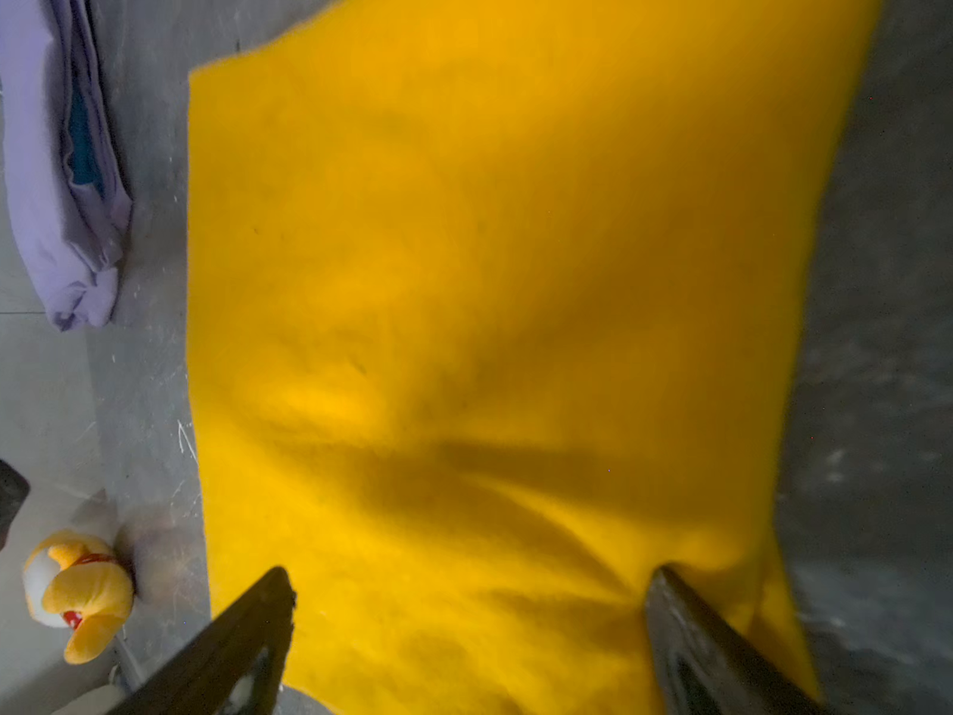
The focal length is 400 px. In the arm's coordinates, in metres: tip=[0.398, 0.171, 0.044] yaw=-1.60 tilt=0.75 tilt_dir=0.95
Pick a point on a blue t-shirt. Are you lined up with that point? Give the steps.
Blue t-shirt: pixel (84, 142)
Where the gripper would land, going straight down: (522, 553)
Gap right in the image ≈ -0.404 m
Gap up in the image ≈ 0.196 m
Image right, in the arm's axes = (cos(yaw), sin(yaw)) = (cos(-1.60), sin(-1.60)) = (-0.029, -1.000)
Image up, in the arm's axes = (-sin(yaw), cos(yaw)) = (1.000, -0.029)
Move = gap right * image right + gap up * image up = -0.404 * (-0.029, -1.000) + 0.196 * (1.000, -0.029) = (0.208, 0.398) m
New position = tip + move = (0.398, 0.171) + (0.208, 0.398) = (0.606, 0.569) m
Length of the move = sqrt(0.208^2 + 0.398^2) = 0.449 m
Lined up (within 0.02 m)? 0.449 >= 0.02, so no
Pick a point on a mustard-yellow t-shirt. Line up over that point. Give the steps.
Mustard-yellow t-shirt: pixel (483, 279)
Where the gripper would land, going straight down: (522, 553)
Gap right in the image ≈ -0.007 m
Gap up in the image ≈ 0.069 m
Image right, in the arm's axes = (cos(yaw), sin(yaw)) = (cos(-1.60), sin(-1.60)) = (-0.029, -1.000)
Image up, in the arm's axes = (-sin(yaw), cos(yaw)) = (1.000, -0.029)
Move = gap right * image right + gap up * image up = -0.007 * (-0.029, -1.000) + 0.069 * (1.000, -0.029) = (0.069, 0.005) m
New position = tip + move = (0.398, 0.171) + (0.069, 0.005) = (0.467, 0.176) m
Length of the move = sqrt(0.069^2 + 0.005^2) = 0.069 m
Lined up before moving (within 0.02 m)? 0.069 >= 0.02, so no
